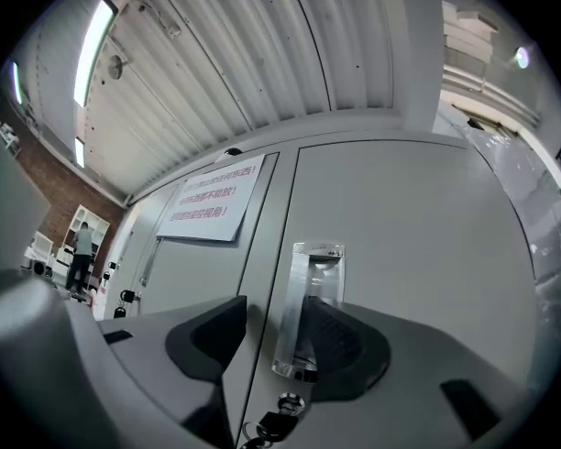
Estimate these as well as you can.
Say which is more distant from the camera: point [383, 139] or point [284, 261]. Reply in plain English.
Probably point [383, 139].
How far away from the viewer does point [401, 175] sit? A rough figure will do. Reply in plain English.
I'd say 122 mm.
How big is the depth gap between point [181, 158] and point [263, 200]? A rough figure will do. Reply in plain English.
1428 mm farther.
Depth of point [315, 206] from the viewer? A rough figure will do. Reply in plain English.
122 mm.
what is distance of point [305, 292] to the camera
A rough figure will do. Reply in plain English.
About 95 mm.
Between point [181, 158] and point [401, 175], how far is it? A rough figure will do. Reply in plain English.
It's about 2265 mm.
